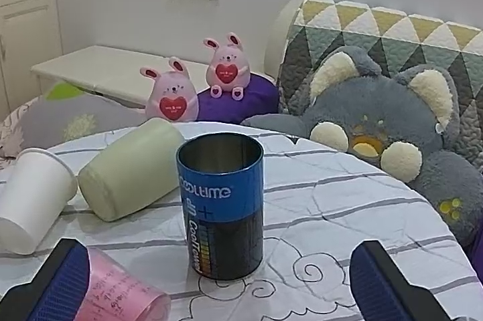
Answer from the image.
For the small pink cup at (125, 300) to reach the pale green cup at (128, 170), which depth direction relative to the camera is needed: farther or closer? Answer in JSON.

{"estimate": "farther"}

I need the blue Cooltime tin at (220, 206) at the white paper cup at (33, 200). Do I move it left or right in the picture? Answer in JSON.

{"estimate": "left"}

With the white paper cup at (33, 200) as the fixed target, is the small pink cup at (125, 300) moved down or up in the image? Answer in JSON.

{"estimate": "up"}

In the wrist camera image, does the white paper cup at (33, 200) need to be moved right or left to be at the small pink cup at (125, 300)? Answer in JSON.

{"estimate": "right"}

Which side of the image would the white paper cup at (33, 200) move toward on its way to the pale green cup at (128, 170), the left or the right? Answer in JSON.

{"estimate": "right"}

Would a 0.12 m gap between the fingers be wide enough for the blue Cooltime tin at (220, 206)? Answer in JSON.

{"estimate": true}

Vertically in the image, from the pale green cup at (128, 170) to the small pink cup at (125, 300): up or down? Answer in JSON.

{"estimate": "down"}

